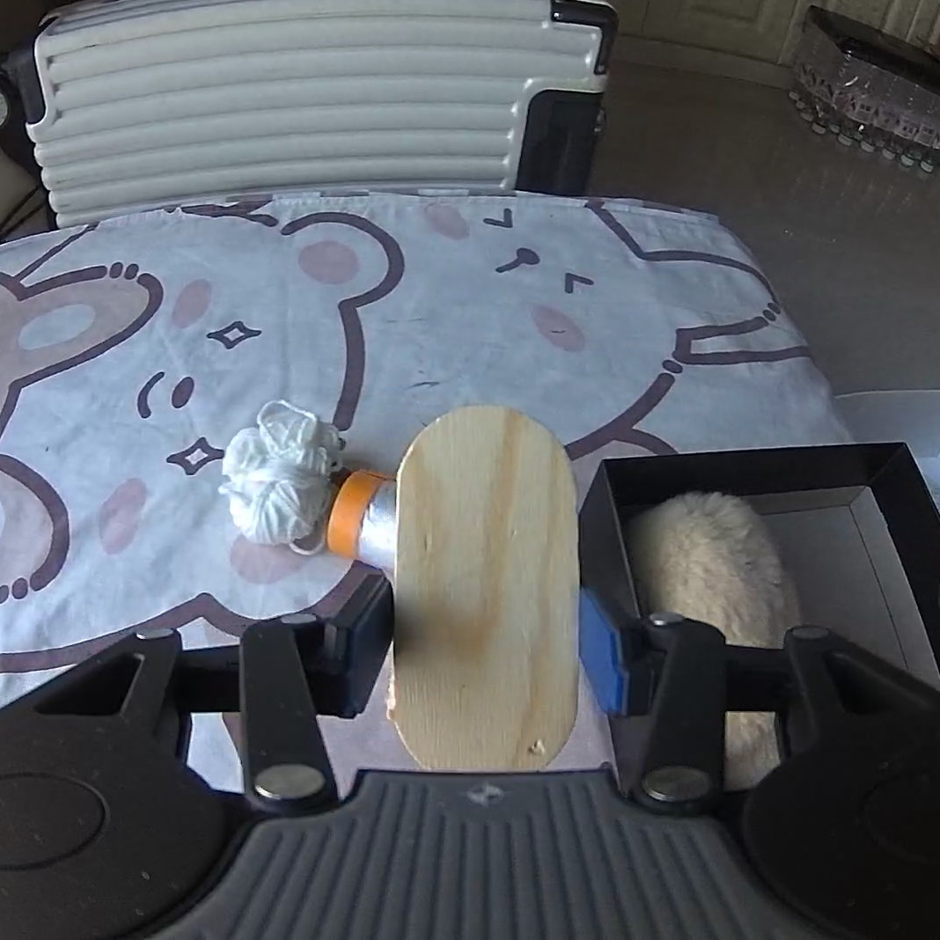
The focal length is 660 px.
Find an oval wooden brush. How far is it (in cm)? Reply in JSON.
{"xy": [485, 570], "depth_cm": 14.2}
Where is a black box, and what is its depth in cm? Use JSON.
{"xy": [767, 473], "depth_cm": 33.0}
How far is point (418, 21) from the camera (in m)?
0.405
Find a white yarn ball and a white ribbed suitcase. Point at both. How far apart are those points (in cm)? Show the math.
White yarn ball: pixel (277, 487), depth ≈ 31.1 cm
White ribbed suitcase: pixel (308, 86), depth ≈ 43.4 cm
Difference in the image plane ≈ 29.2 cm
Depth difference = 43.4 - 31.1 = 12.3 cm
Distance = √(difference in the image plane² + depth difference²) = √(29.2² + 12.3²) = 31.7 cm
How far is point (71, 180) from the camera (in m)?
0.446
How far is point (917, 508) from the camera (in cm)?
31.7
